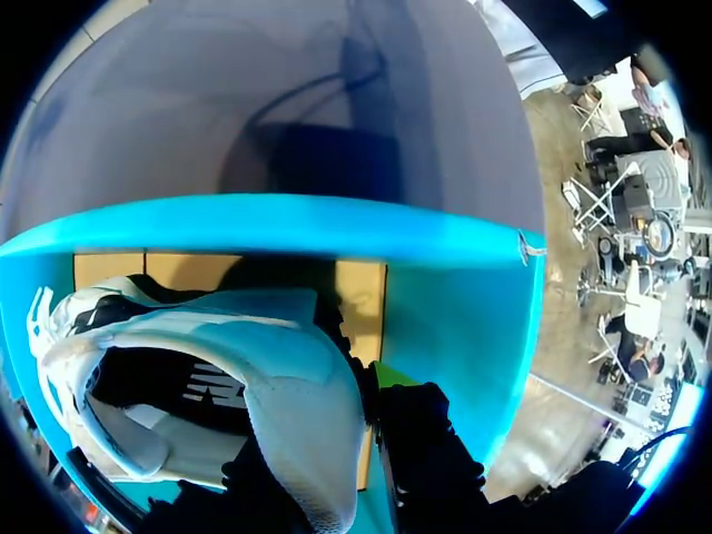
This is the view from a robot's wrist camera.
**what's the real distance the spot at column 199, row 104 to the spot at column 515, row 130
Use mm. A rough figure will do. Digits only.**
381

**what's the real distance the spot at column 508, row 333 to the spot at column 503, row 280
Use mm. A rough figure will do. Digits only.**
18

**what's the real distance the spot at column 453, row 151 to the spot at column 226, row 183
Use mm. A rough figure will do. Digits only.**
214

**Depth to the spot at column 199, row 104, please. Use mm. A rough figure will do. Digits only.**
148

**Ranking the spot at column 503, row 280 and the spot at column 453, row 151 by distance from the camera, which comes out farther?**
spot at column 453, row 151

